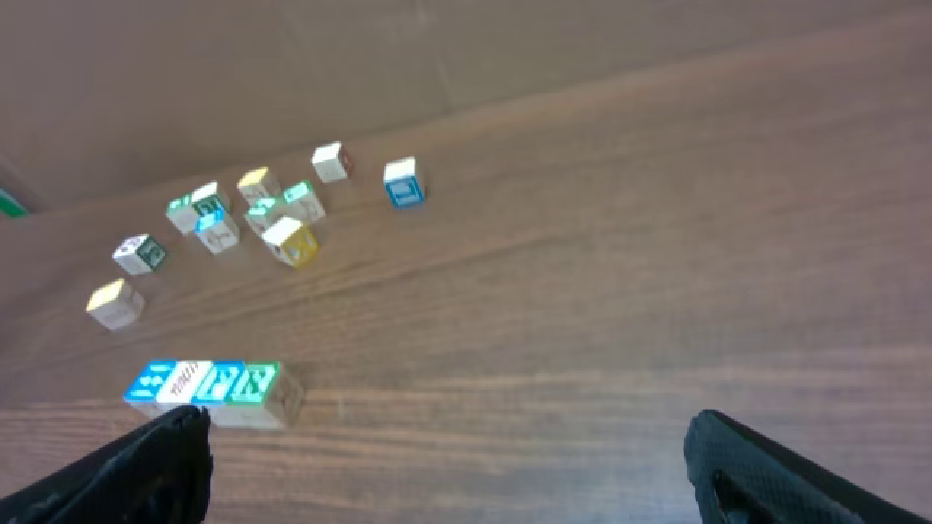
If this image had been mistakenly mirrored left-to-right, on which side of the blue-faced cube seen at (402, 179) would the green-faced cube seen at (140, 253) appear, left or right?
Right.

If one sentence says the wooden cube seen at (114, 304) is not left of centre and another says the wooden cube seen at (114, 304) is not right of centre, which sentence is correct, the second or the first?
The second.

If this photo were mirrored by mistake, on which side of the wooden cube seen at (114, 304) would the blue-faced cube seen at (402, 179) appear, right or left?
Left.

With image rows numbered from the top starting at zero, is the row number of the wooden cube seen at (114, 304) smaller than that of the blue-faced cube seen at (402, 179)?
No.

